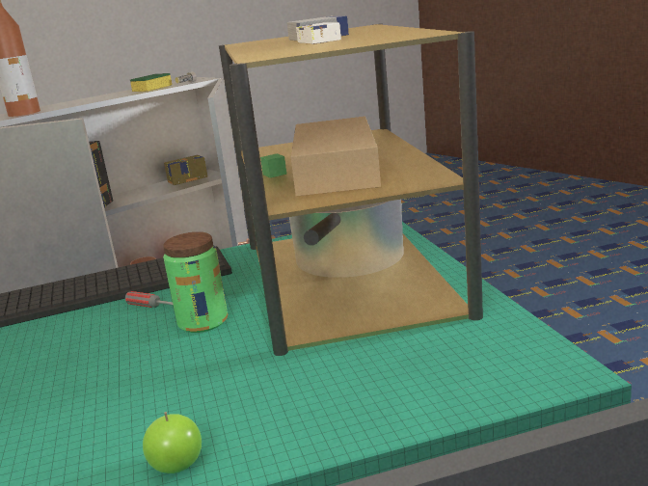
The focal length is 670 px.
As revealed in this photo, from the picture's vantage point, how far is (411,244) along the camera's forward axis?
4.060ft

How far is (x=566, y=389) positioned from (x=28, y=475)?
61.0 centimetres

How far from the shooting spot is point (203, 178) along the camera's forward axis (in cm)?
224.8

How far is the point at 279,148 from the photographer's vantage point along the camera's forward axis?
1239 millimetres

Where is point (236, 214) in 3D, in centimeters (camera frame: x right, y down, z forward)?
(-25.8, -8.4, 198.0)

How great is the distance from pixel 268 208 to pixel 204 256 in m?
0.147

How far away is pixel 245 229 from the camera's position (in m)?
2.247

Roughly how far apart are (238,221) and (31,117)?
64.5 centimetres

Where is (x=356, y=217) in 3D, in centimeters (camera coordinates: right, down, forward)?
(5.2, -4.1, 109.1)

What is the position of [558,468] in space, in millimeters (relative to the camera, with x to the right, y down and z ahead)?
(163, 156, 474)

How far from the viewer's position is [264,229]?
2.804ft

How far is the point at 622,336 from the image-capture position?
228.2cm

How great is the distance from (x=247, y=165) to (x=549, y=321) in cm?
186.9

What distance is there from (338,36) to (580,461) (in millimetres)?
673

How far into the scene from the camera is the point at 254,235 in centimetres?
131.1

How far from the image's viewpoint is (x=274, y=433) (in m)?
0.756

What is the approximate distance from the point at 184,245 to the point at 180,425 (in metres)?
0.337

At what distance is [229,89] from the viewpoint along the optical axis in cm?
121.2
